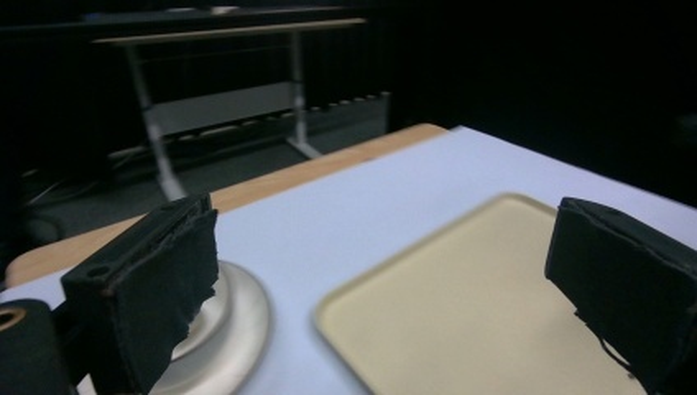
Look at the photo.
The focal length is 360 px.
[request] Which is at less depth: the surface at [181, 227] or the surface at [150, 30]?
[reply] surface at [181, 227]
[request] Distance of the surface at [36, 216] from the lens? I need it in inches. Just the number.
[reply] 61
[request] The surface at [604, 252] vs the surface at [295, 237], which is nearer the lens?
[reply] surface at [604, 252]
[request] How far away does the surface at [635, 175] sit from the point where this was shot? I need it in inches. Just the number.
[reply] 35
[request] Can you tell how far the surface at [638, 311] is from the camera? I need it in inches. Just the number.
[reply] 3
